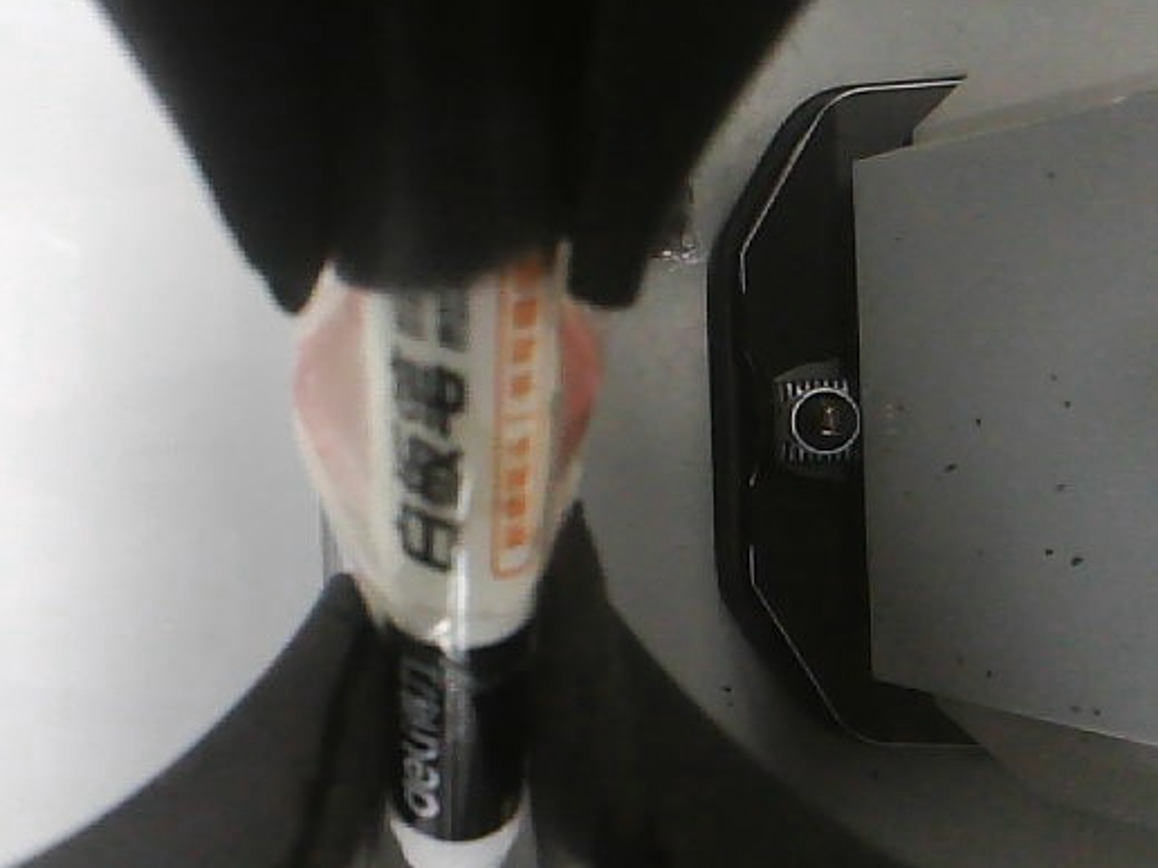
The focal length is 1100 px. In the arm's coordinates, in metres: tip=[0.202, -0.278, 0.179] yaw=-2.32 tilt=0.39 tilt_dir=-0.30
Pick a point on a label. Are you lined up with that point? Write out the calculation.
Label: at (454, 458)
Going straight down, the gripper lands at: (462, 724)
Gap right in the picture ≈ 0.002 m
Gap up in the picture ≈ 0.029 m
Picture right, in the arm's axes = (cos(yaw), sin(yaw)) = (cos(-2.32), sin(-2.32)) = (-0.681, -0.732)
Picture up, in the arm's axes = (-sin(yaw), cos(yaw)) = (0.732, -0.681)
Move = gap right · picture right + gap up · picture up = 0.002 · (-0.681, -0.732) + 0.029 · (0.732, -0.681) = (0.020, -0.021) m
New position = tip + move = (0.202, -0.278) + (0.020, -0.021) = (0.222, -0.299) m
Length of the move = √(0.020² + (-0.021)²) = 0.029 m
Lined up (within 0.02 m)? 0.029 ≥ 0.02, so no
